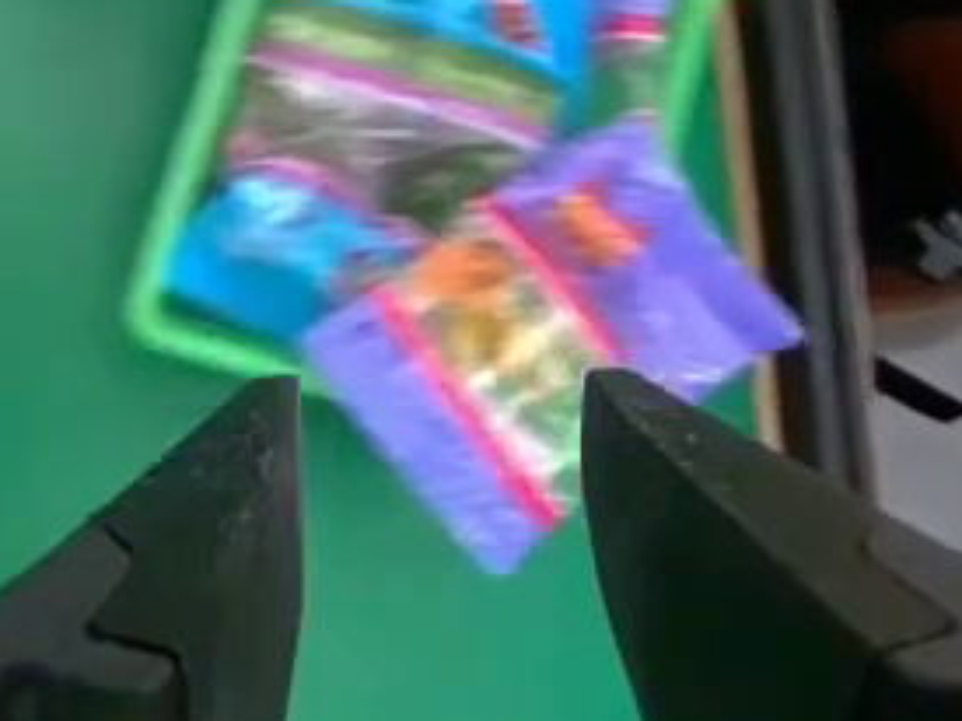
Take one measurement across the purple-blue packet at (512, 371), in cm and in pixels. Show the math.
Physical size ≈ 8.9 cm
Edges: (393, 463), (707, 222)
Size in the image = sqrt((707 - 393)^2 + (463 - 222)^2) = 396 px
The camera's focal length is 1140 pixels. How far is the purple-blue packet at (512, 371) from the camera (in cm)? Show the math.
Depth = focal length * physical size / size in the image = 1140 * 8.9 / 396 = 25.6 cm
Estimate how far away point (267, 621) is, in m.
0.084
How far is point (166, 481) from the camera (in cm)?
8.2
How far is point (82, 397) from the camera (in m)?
0.296
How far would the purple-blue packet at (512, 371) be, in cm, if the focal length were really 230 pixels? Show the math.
Depth = focal length * physical size / size in the image = 230 * 8.9 / 396 = 5.2 cm
